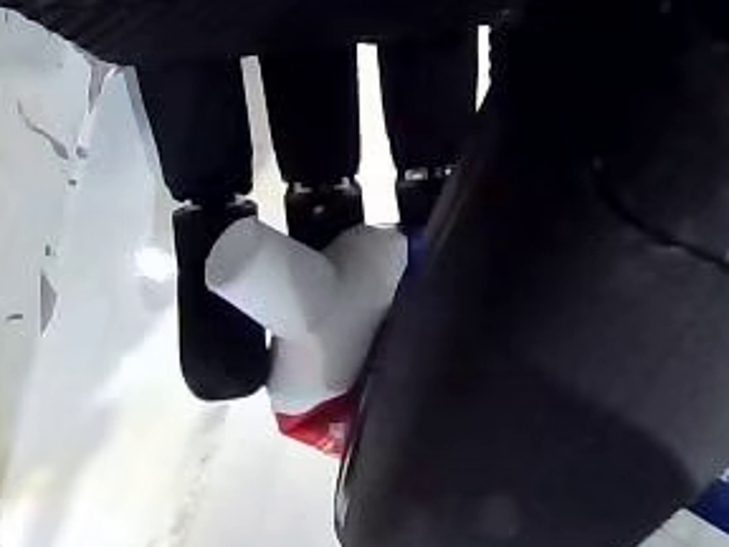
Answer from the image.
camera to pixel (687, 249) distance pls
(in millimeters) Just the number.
52
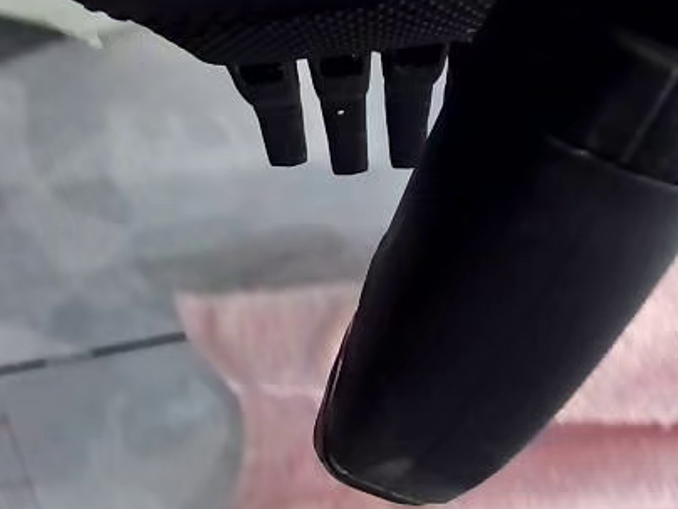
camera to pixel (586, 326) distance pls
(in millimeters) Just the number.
60
